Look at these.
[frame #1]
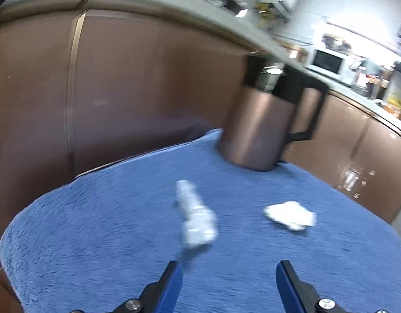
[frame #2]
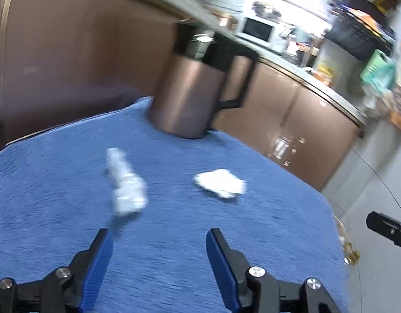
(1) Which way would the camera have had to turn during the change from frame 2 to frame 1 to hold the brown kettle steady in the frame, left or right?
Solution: right
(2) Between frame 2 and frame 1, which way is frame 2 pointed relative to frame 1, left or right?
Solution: right
